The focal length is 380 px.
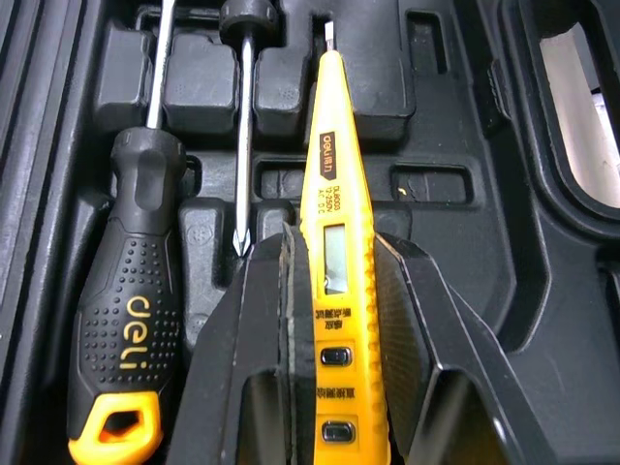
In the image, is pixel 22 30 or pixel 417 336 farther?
pixel 22 30

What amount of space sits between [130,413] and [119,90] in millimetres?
86

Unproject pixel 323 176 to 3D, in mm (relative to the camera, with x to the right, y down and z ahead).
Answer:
(3, -15, 102)

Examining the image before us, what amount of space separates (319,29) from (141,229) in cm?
8.7

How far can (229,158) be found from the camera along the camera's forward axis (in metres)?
0.119

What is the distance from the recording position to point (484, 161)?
0.129 metres

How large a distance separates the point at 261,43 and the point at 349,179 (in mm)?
58

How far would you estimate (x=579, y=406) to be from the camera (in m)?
0.100

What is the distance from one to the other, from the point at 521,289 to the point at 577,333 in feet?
0.060

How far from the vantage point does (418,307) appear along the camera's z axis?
66 mm

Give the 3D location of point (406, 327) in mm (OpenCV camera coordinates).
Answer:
(17, 17, 67)

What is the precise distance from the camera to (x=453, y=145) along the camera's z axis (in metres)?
0.130

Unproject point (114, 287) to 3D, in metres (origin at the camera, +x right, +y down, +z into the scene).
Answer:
(-0.045, 0.013, 0.086)

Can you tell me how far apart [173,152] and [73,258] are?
0.037 m

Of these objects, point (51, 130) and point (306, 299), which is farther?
point (51, 130)

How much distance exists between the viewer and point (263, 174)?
0.120 meters

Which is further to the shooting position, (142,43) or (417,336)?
(142,43)

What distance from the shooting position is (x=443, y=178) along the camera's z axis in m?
0.128

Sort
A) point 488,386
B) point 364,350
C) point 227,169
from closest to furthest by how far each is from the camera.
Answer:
point 488,386
point 364,350
point 227,169

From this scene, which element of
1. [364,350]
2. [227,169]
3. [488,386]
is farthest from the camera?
[227,169]

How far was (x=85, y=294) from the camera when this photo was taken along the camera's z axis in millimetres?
86

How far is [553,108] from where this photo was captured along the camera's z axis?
11.8 cm

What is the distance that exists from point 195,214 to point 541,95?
0.367 feet
